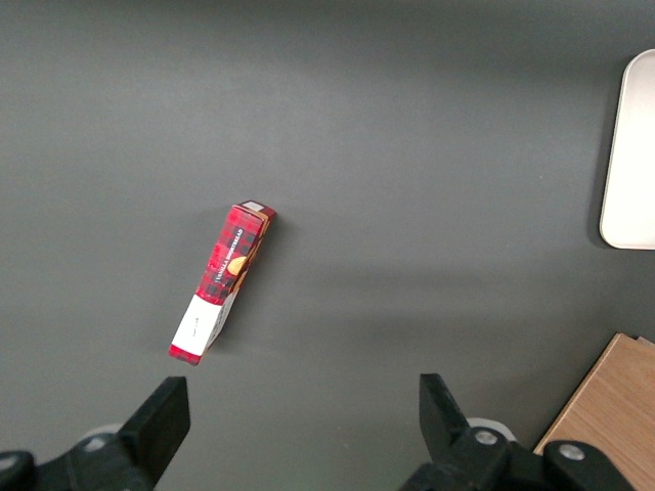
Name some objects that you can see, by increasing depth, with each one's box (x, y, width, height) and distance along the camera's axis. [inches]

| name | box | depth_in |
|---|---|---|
| red and white box | [169, 200, 106, 165] | 18.8 |
| white tray | [600, 49, 55, 201] | 22.3 |

